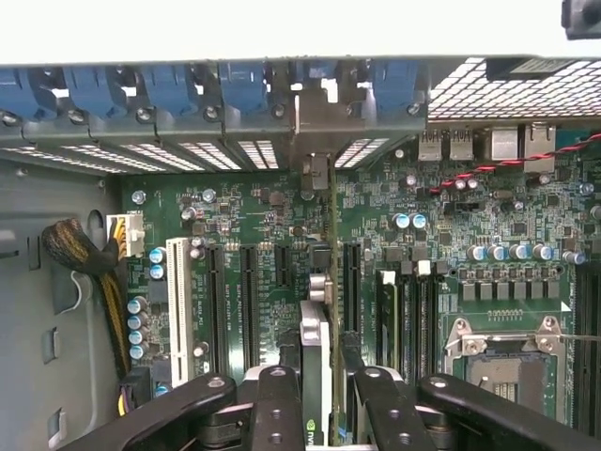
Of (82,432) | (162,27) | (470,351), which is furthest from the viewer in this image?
(470,351)

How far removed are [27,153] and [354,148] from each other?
4.84 inches

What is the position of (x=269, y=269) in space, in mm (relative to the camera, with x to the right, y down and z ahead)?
(-18, 24, 224)

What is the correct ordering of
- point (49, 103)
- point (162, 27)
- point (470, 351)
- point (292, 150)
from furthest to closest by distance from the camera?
point (470, 351) → point (292, 150) → point (49, 103) → point (162, 27)

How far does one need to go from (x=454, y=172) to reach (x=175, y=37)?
192 mm

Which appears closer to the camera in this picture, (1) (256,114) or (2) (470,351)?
(1) (256,114)

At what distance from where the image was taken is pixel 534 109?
17.1cm

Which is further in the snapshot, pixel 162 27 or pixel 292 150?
pixel 292 150

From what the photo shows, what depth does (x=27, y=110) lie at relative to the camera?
101 mm

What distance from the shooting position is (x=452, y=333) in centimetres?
22.6

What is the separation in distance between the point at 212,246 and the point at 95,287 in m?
0.066

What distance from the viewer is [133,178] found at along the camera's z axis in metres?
0.220

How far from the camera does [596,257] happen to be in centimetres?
22.4

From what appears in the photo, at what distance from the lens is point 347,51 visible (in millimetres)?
70

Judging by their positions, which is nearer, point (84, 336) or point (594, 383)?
point (84, 336)

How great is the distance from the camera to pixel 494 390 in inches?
8.96

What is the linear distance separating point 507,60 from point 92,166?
0.175 metres

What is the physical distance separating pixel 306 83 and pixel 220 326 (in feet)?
0.516

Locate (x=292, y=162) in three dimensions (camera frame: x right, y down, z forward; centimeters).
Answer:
(-0.3, -3.4, 18.3)

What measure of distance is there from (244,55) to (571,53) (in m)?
0.065

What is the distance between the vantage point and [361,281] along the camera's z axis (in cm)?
22.3

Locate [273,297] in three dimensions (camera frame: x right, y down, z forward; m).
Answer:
(-0.016, 0.041, 0.224)

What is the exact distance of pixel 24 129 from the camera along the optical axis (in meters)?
0.110
